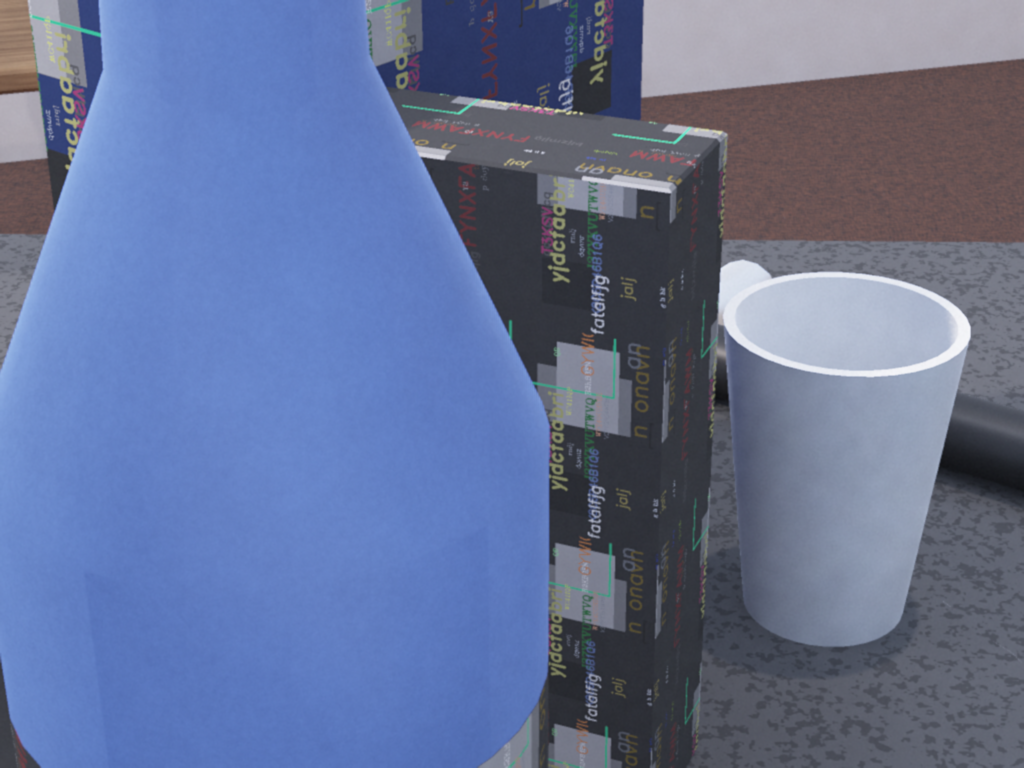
how far point x=471, y=498 from the cup seen at x=836, y=445
Use metres. Return JSON. -> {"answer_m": 0.276}
Is it the cup seen at x=836, y=445 or point x=229, y=160 that's closer to the camera? Return JSON. -> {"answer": "point x=229, y=160"}
What is the depth value of point x=977, y=26? Use metres. Return JSON. -> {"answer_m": 3.546}
What is the distance between the camera and point x=847, y=22? Use metres. Return JSON. -> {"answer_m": 3.463}
does point x=134, y=656 exceed 0.3 metres in distance from the camera
Return JSON. -> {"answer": false}
What's the distance to point x=471, y=498 from the camera position? Use metres. Return JSON. -> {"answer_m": 0.230}
